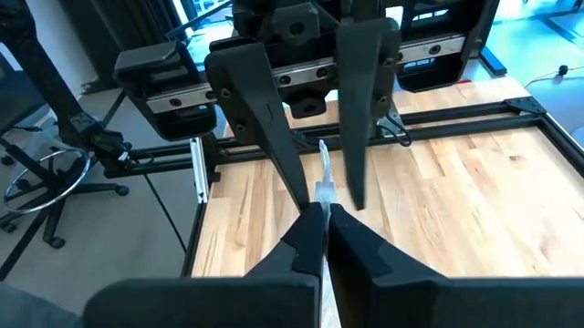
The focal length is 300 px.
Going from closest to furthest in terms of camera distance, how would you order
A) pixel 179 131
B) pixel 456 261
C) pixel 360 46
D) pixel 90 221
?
pixel 360 46 → pixel 179 131 → pixel 456 261 → pixel 90 221

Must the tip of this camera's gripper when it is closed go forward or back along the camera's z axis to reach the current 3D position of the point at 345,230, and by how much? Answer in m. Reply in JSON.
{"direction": "back", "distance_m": 0.028}

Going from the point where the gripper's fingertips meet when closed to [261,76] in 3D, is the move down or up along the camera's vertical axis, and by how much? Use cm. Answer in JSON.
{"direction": "up", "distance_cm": 5.6}

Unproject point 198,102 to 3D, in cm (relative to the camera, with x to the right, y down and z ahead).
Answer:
(-5.4, -3.4, 15.9)

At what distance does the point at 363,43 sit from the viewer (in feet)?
0.406

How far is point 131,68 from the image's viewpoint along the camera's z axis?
0.144m

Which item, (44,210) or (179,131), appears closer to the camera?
(179,131)

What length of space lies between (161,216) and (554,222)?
1.575 meters

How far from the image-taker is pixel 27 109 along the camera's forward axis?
53.30 inches

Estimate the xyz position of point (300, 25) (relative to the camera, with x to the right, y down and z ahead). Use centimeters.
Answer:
(0.1, -6.4, 13.5)

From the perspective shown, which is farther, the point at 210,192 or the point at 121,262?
the point at 121,262

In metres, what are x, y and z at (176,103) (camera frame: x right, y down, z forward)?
(-0.065, -0.033, 0.157)

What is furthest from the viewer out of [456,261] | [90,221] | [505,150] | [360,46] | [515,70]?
[515,70]

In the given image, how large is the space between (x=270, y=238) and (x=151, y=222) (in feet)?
4.020

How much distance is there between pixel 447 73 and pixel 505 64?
7.878 feet

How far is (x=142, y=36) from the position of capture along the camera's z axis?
2301mm

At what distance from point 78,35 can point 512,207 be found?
2969 millimetres

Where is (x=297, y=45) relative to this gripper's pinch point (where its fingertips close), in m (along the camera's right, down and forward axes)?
(-0.011, -0.076, 0.033)

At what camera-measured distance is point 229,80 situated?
0.129 m

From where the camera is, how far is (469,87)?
29.06 inches

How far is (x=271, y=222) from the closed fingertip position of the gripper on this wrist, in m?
0.470

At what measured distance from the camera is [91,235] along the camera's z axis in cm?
152.1

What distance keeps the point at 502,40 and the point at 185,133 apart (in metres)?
2.801

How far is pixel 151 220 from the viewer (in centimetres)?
153.8

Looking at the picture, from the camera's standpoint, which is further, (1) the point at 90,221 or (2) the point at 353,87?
(1) the point at 90,221

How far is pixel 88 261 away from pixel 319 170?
140.4 centimetres

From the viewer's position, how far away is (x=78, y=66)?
94.22 inches
